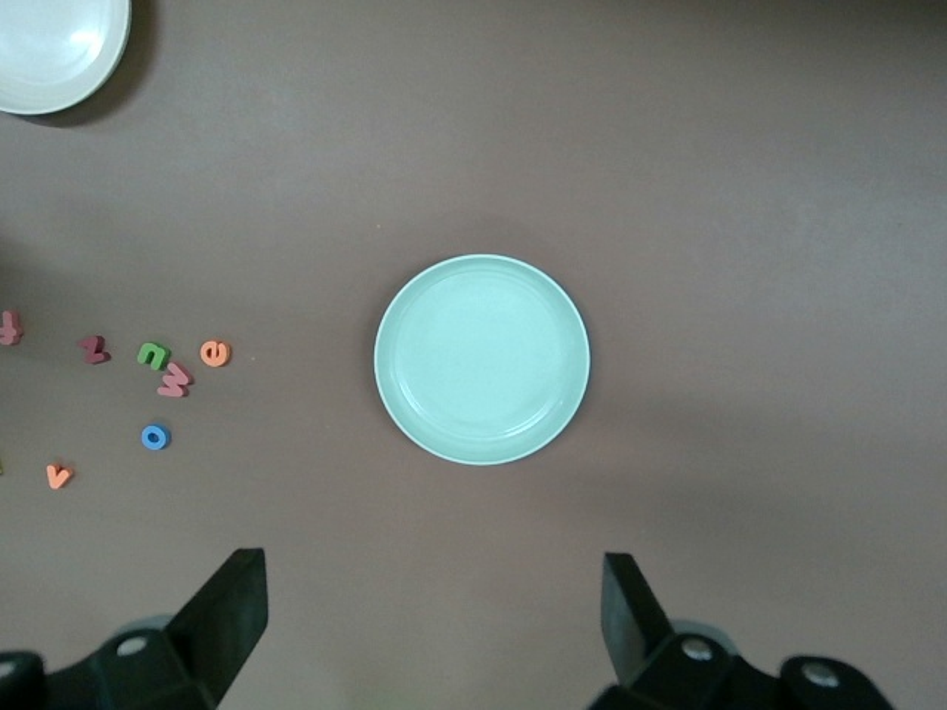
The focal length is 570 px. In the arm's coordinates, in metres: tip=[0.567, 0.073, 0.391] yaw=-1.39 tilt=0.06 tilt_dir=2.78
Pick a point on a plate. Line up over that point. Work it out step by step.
Plate: pixel (481, 346)
Spot straight below the gripper: (474, 351)
Gap right in the picture: about 0.006 m
Gap up in the picture: about 0.005 m
Picture right, in the arm's axes = (cos(yaw), sin(yaw)) = (cos(-1.39), sin(-1.39)) = (0.180, -0.984)
Picture up, in the arm's axes = (-sin(yaw), cos(yaw)) = (0.984, 0.180)
Move = gap right * picture right + gap up * picture up = 0.006 * (0.180, -0.984) + 0.005 * (0.984, 0.180) = (0.006, -0.005) m
Goal = tip + move = (0.567, 0.073) + (0.006, -0.005) = (0.573, 0.068) m
Distance to move = sqrt(0.006^2 + (-0.005)^2) = 0.008 m
Lined up before the move (within 0.02 m)? 0.008 < 0.02, so yes
